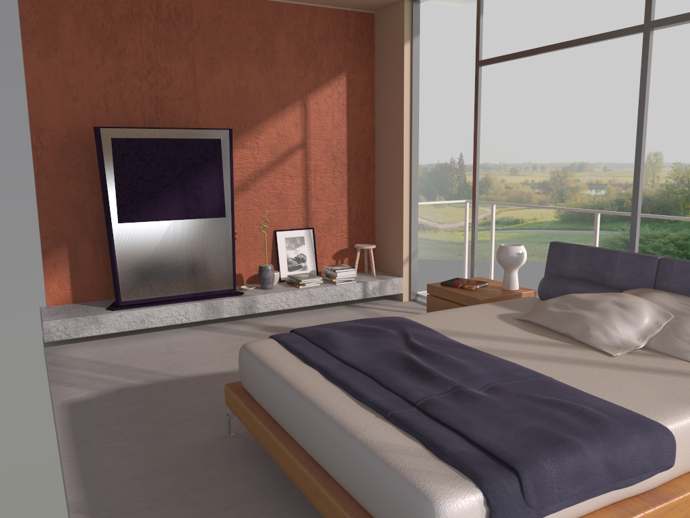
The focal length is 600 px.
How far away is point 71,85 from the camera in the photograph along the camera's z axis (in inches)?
208

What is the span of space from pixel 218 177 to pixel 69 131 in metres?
1.35

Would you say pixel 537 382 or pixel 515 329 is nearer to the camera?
pixel 537 382

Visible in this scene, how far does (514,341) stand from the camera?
3.24 m

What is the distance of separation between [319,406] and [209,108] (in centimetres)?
420

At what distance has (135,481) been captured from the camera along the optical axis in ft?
9.65

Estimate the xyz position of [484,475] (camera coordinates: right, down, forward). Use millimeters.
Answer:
(432, 671, 1856)

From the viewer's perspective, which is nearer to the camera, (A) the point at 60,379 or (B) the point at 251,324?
(A) the point at 60,379

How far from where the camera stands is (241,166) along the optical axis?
611 centimetres

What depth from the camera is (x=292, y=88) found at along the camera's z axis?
6257 millimetres

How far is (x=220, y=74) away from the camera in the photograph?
5.88 m

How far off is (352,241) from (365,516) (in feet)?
16.0

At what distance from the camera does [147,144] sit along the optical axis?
5266 millimetres

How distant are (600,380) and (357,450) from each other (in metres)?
1.23

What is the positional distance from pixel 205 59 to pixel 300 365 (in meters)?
3.95

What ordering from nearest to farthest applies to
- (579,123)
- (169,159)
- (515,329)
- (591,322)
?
(591,322) → (515,329) → (169,159) → (579,123)

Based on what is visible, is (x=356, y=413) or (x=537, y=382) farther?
(x=537, y=382)

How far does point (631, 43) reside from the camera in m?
20.9

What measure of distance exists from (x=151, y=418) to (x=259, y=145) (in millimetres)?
3317

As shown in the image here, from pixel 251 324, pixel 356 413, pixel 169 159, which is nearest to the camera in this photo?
pixel 356 413

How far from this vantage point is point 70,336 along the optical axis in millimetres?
5013

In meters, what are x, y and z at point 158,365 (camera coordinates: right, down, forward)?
(-1.45, 0.82, 4.63)

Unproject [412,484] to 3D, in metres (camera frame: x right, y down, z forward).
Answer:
(0.21, 0.70, 1.86)
